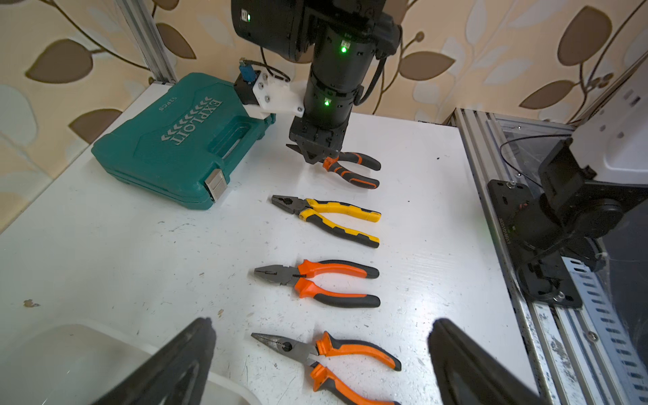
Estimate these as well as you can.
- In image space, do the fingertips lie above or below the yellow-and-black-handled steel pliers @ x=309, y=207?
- In the shot, the fingertips are below the yellow-and-black-handled steel pliers @ x=309, y=207.
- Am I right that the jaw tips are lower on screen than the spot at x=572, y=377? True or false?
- False.
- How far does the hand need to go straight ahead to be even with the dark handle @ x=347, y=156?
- 32.6 cm.
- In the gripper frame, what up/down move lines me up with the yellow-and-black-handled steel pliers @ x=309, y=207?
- It's 7.7 cm down.
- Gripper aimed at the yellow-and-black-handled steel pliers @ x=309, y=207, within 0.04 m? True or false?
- false
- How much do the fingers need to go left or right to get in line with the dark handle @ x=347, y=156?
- Roughly 4.3 cm to the right.
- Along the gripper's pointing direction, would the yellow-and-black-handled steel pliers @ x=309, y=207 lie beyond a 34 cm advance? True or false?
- false
